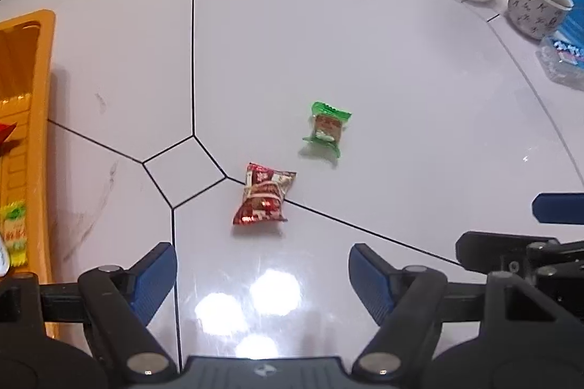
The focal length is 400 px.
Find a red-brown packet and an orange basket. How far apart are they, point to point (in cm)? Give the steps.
Red-brown packet: at (264, 193), depth ~ 25.6 cm
Orange basket: at (44, 67), depth ~ 24.0 cm
Gap across the image ~ 17.6 cm
Depth gap = 25.6 - 24.0 = 1.6 cm
Straight-line distance = sqrt(gap across the image**2 + depth gap**2) = sqrt(17.6**2 + 1.6**2) = 17.7 cm
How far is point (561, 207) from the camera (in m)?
0.19
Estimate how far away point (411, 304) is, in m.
0.08
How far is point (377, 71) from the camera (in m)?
0.36
